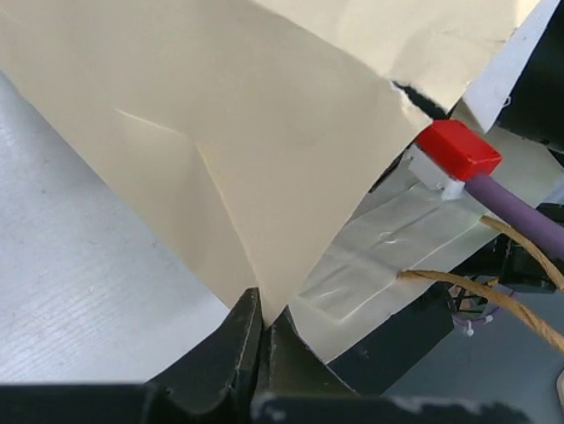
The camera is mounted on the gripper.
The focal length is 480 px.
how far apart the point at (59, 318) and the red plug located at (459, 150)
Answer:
29.3 centimetres
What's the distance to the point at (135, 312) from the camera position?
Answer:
35.0 centimetres
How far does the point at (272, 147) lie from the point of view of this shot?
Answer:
12.1 centimetres
